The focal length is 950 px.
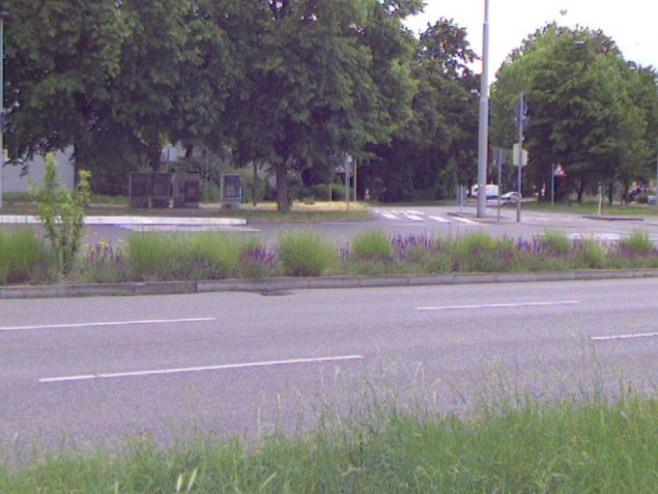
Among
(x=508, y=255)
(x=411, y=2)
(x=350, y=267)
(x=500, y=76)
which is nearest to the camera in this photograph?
(x=350, y=267)

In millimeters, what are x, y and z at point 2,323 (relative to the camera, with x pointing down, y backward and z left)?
(777, -10029, 3480)

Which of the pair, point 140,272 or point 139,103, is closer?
point 140,272

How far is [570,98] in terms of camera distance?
6178cm

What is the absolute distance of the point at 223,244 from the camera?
50.7 ft

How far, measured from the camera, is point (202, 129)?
1379 inches

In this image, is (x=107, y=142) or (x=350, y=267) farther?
(x=107, y=142)

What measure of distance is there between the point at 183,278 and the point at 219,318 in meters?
4.02

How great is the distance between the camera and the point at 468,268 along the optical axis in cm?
1761

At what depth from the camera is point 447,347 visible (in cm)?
917

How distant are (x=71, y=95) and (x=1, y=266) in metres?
21.7

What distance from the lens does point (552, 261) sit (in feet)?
62.4

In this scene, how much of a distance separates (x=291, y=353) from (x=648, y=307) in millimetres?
6203

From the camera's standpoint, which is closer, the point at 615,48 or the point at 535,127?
the point at 535,127

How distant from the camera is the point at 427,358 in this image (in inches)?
336

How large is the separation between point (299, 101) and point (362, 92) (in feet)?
11.6

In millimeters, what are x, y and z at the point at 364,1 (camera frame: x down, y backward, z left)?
(-8758, -35068, -1297)

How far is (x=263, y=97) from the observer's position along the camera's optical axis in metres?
34.6

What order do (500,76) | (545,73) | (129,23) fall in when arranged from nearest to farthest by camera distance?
(129,23)
(545,73)
(500,76)

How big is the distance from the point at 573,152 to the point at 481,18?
28473 millimetres

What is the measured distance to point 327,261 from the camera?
16.9 metres

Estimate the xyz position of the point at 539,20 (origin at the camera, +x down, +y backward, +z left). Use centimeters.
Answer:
(-1621, -7103, -1566)

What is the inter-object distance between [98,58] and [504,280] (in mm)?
19583
